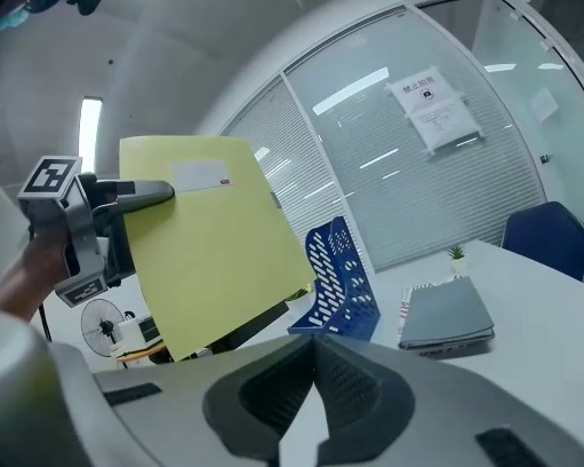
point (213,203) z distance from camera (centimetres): 23.7
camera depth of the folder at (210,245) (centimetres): 21.2
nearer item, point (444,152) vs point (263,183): point (263,183)
